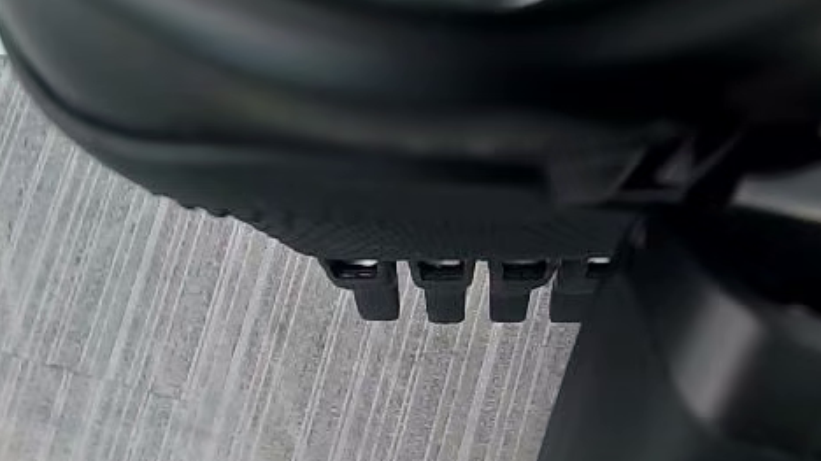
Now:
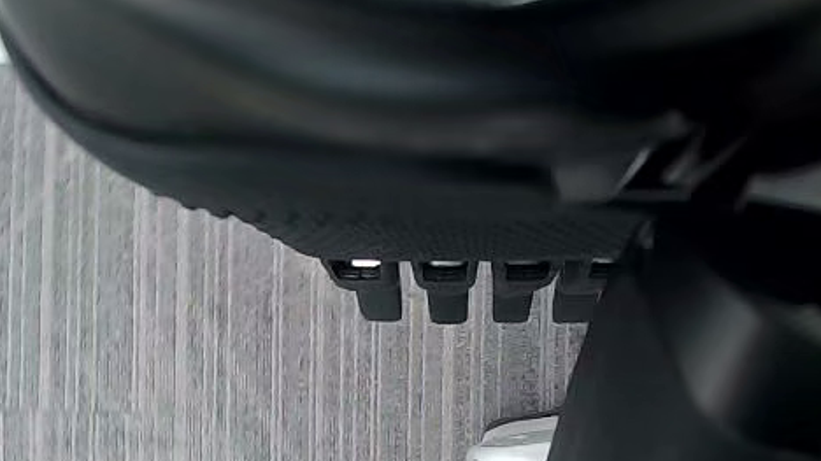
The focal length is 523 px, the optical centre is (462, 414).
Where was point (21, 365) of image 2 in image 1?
[102, 335]
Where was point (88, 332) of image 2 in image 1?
[165, 320]
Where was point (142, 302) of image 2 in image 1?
[218, 305]
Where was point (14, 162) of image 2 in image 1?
hidden
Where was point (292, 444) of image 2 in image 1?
out of view
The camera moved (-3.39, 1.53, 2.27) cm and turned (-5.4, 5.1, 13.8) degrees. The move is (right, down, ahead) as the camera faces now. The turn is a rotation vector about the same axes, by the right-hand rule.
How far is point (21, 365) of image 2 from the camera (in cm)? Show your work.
Match in image 1: (102, 335)
Lens distortion: small
With the camera's turn undone = (102, 335) rotated by (5.4, -5.1, -13.8) degrees = (9, 379)
Shift in y = 379 - 365 = 14 px
Pixels from centre = 379 - 414 = -35 px
Depth = (focal length * move down - pixels from centre * move ahead) / shift = (523 * 1.53 - (-35) * 2.27) / 14 = (800.19 - (-79.45)) / 14 = 879.64 / 14 = 62.8 cm
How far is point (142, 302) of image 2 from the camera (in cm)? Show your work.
Match in image 1: (218, 305)
Lens distortion: small
With the camera's turn undone = (218, 305) rotated by (5.4, -5.1, -13.8) degrees = (127, 318)
Shift in y = 318 - 302 = 16 px
Pixels from centre = 318 - 414 = -96 px
Depth = (focal length * move down - pixels from centre * move ahead) / shift = (523 * 1.53 - (-96) * 2.27) / 16 = (800.19 - (-217.92)) / 16 = 1018.11 / 16 = 63.6 cm
